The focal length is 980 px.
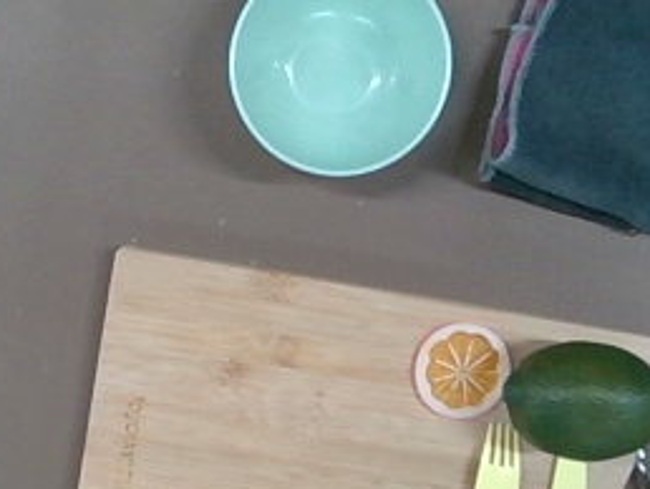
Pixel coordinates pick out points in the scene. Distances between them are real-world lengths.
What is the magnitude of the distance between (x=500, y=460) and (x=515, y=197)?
155 millimetres

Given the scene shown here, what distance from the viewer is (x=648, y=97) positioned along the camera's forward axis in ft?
1.909

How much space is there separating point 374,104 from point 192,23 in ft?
0.384

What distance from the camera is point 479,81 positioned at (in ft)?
1.935

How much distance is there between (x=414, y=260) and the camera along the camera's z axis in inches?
23.46

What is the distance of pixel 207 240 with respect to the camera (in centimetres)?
58.5

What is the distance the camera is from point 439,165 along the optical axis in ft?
1.943

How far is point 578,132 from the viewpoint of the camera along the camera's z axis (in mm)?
573

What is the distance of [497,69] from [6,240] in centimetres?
31.0

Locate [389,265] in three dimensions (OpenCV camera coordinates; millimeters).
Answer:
(37, 13, 595)

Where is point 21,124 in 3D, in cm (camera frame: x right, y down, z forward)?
(-18.2, -7.2, 57.0)

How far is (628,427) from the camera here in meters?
0.538

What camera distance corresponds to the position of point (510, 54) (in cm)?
57.6

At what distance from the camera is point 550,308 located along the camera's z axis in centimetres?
60.5

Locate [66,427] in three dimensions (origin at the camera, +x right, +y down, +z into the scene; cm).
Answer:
(-16.0, 11.3, 58.7)

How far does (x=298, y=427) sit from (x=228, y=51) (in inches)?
8.94

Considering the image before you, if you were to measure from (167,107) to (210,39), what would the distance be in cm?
4.7

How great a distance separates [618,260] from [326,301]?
178mm
